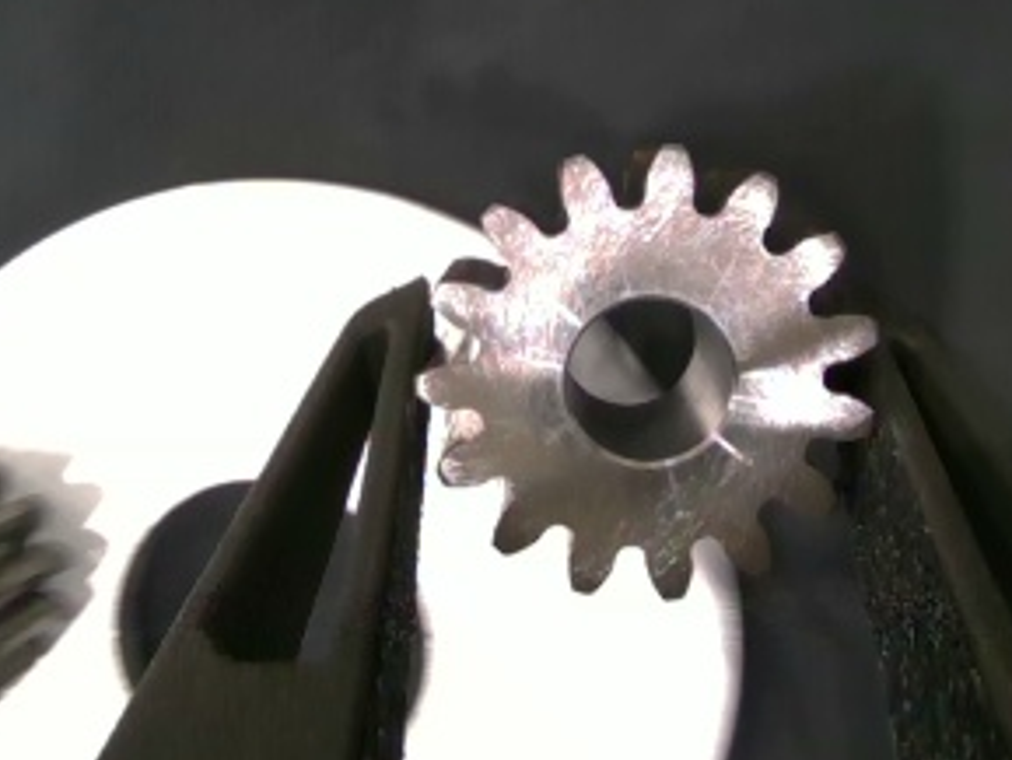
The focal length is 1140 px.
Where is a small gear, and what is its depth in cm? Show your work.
Position in the image: (621, 467)
Edge pixels: (634, 545), (666, 147)
Span in the image = √((666 − 634)² + (545 − 147)²) = 399 px
Real span ≈ 3.6 cm
Distance = focal length × real span ÷ span in the image = 1140 × 3.6 ÷ 399 = 10.3 cm
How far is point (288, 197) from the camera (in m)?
0.164
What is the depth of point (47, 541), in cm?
17.3
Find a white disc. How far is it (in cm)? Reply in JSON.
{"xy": [124, 358], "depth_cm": 17.0}
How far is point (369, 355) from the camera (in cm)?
10.9
